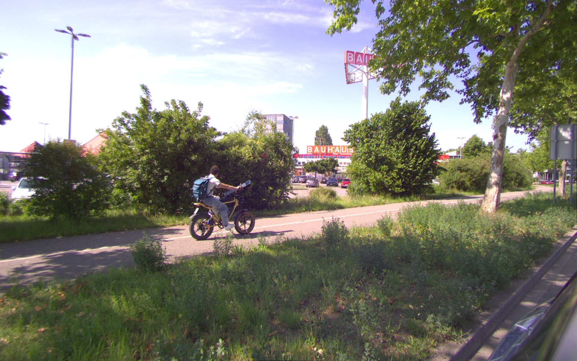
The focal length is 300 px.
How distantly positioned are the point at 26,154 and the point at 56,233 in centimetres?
276

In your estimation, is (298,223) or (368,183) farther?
(368,183)

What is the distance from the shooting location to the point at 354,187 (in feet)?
57.8

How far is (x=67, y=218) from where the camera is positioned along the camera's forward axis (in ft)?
25.5

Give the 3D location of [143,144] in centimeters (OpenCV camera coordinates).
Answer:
(-434, -95, 918)

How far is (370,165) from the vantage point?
18524 millimetres

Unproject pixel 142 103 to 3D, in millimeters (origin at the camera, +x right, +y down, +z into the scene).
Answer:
(-4605, -2295, 9667)

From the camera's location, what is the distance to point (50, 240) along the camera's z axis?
21.7 ft

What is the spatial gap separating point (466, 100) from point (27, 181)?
16287mm

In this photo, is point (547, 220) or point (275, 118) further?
point (275, 118)

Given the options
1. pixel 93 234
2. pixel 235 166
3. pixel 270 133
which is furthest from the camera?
pixel 270 133

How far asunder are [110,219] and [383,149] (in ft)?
53.1

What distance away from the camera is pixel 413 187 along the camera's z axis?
19.8 m

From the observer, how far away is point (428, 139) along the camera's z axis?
20.6 meters

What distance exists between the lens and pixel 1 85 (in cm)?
744

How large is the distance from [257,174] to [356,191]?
778cm

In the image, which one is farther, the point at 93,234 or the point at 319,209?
the point at 319,209

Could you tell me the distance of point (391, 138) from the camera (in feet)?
70.3

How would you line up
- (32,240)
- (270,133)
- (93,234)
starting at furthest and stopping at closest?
(270,133) > (93,234) > (32,240)

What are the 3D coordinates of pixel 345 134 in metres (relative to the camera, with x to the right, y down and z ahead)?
(4.38, -2.97, 21.58)

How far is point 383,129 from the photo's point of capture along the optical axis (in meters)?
21.0

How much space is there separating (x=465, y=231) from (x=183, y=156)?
26.8 feet

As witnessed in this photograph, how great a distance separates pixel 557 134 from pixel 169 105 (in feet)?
61.4
